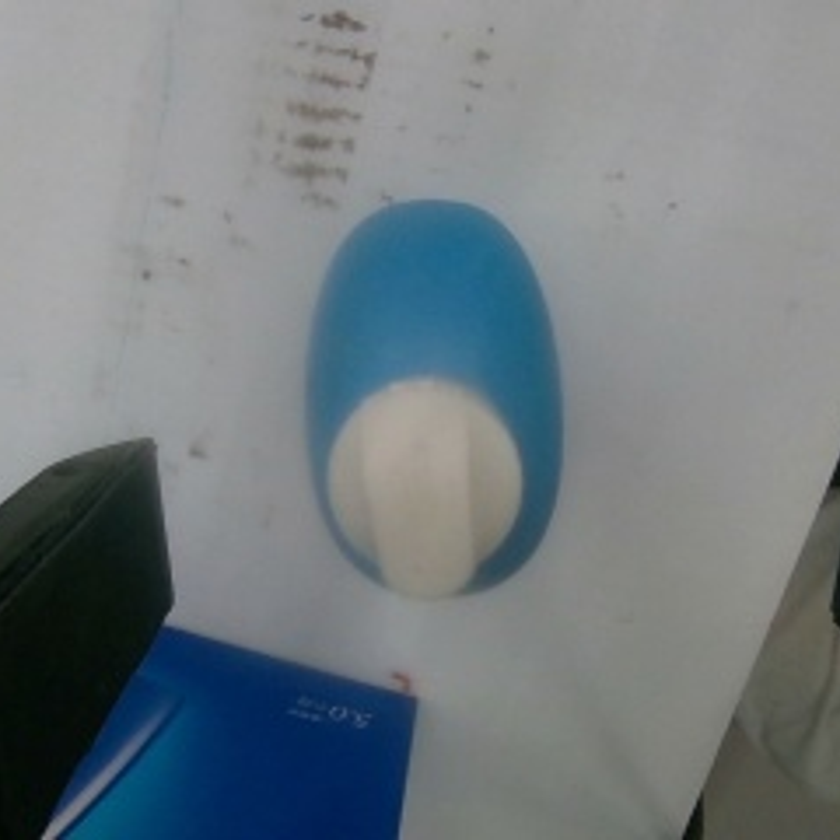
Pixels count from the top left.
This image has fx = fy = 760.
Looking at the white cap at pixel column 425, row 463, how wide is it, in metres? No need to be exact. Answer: Approximately 0.03 metres.
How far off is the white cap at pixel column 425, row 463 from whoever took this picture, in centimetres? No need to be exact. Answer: Approximately 12 centimetres.
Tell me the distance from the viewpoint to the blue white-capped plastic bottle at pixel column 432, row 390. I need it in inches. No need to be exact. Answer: Approximately 5 inches.
